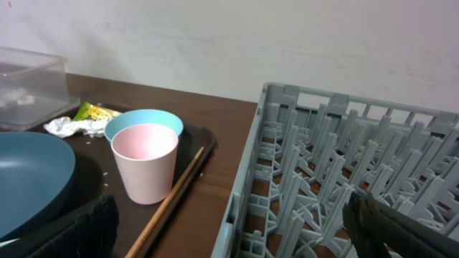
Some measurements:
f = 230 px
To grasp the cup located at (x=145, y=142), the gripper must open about 6.2 centimeters.
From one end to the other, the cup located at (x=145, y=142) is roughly 9.9 centimeters.
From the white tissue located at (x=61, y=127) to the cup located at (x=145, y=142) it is 20.3 centimeters.
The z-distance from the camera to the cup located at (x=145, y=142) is 30.4 centimeters.
